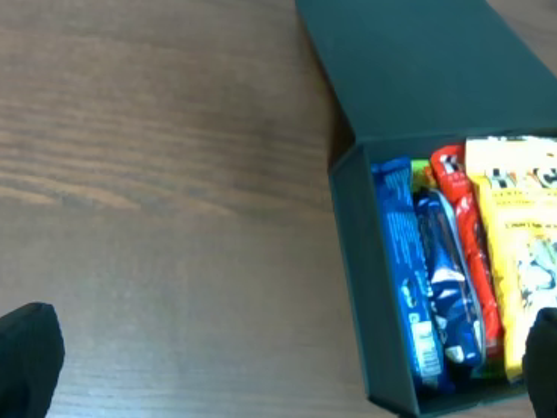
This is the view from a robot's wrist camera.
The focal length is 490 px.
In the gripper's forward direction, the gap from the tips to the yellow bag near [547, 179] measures 0.249 metres.
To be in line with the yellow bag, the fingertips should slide 0.191 metres right.
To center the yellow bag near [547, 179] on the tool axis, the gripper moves 0.191 metres right and 0.101 metres down.
